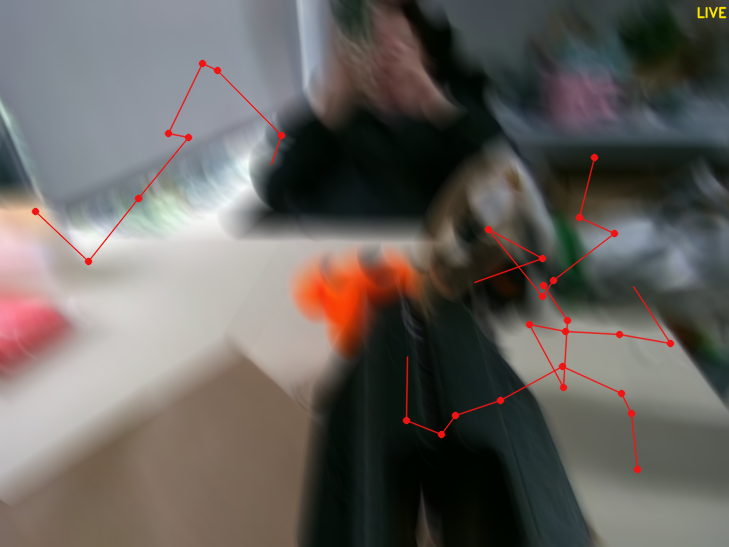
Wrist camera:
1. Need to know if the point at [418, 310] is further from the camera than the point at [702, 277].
No
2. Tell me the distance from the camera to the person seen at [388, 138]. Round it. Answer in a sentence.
Looking through the camera, the person seen at [388, 138] is about 92 cm away.
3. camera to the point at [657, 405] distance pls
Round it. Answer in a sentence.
The point at [657, 405] has a depth from the camera of 33 cm.
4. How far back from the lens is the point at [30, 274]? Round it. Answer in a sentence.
In camera coordinates, the point at [30, 274] has a depth of 53 cm.
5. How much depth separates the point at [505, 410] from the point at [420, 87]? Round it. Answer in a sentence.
Behind the point at [505, 410], at a greater camera distance, sits the point at [420, 87], by 77 cm.
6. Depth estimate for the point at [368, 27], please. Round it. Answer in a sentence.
Measured from the camera, the point at [368, 27] is 76 cm away.
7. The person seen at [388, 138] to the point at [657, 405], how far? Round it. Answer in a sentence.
Going straight from the person seen at [388, 138] to the point at [657, 405] covers 72 cm.
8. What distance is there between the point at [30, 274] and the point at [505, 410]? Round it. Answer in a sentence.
A straight line from the point at [30, 274] to the point at [505, 410] would be 62 cm long.
